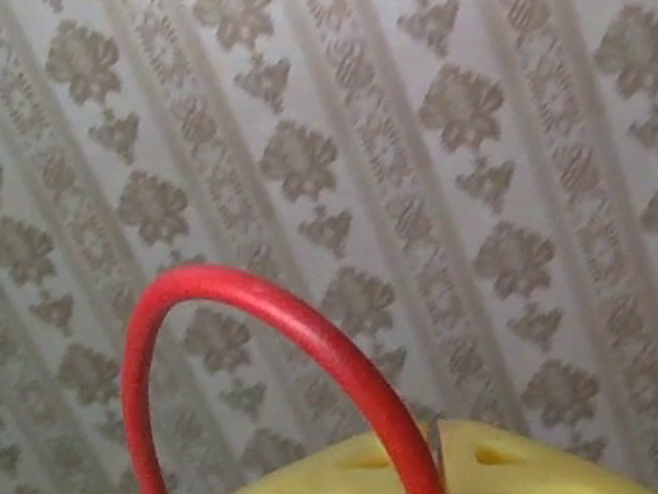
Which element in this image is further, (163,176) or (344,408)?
(344,408)

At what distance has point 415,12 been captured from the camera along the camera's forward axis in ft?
1.806

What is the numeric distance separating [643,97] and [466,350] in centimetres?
26.2

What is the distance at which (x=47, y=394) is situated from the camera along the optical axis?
78.6cm

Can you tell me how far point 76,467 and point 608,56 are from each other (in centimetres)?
65.0

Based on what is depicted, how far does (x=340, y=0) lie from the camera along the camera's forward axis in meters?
0.561

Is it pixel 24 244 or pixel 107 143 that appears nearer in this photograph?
pixel 107 143

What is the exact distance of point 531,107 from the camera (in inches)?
21.98

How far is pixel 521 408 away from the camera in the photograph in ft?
2.193

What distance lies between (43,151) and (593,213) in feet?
1.533

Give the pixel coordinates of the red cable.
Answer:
(269, 300)

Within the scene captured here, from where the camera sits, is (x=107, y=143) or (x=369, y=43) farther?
(x=107, y=143)

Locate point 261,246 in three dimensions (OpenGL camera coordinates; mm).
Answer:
(-56, 2, -664)

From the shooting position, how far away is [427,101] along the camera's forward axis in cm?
57.7

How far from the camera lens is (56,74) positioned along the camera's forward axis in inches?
25.27

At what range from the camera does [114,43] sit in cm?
61.9

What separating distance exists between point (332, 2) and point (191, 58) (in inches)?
4.94

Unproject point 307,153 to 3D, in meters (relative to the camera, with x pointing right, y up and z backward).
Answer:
(-0.016, 0.077, -0.619)
